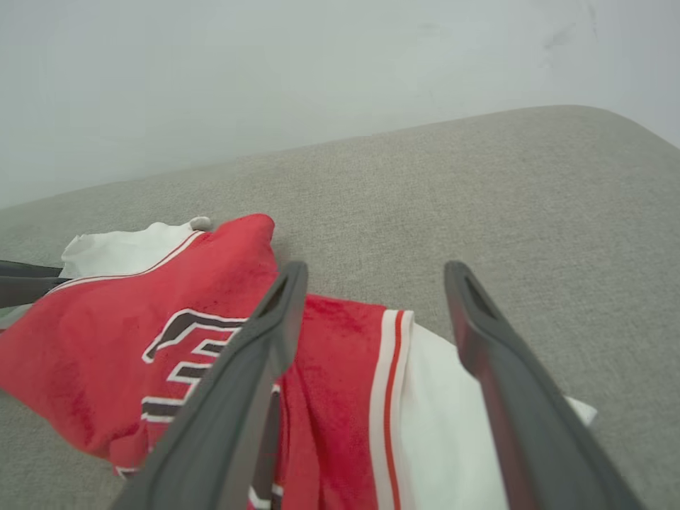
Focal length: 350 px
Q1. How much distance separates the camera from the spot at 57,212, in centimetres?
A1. 41 centimeters

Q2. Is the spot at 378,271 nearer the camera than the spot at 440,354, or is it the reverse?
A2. the spot at 440,354

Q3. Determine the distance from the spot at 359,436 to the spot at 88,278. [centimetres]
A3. 21 centimeters

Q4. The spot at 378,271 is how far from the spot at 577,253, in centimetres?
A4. 13 centimeters

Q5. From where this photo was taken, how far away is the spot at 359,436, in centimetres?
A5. 15 centimeters

